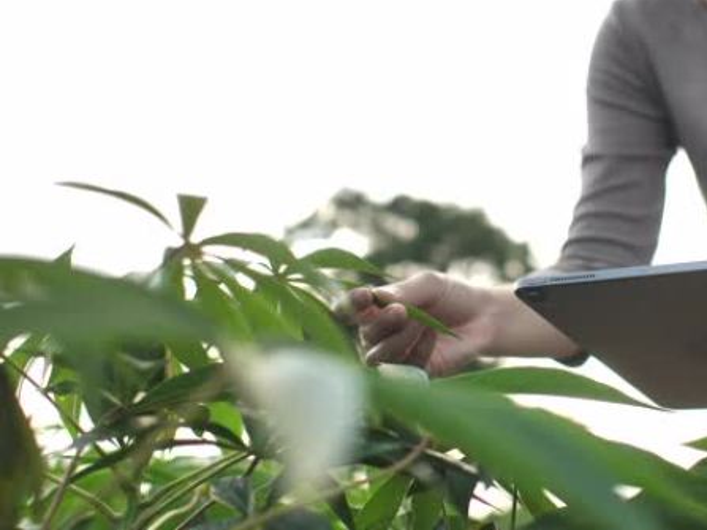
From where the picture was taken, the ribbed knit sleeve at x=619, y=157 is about 2.5 meters away.
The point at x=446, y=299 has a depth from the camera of 2.2 meters.
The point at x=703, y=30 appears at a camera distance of 2.5 meters.
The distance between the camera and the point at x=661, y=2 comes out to 2.5 meters.
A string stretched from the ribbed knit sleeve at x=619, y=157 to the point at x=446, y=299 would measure 0.4 meters.
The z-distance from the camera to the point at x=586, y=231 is 2.4 meters.
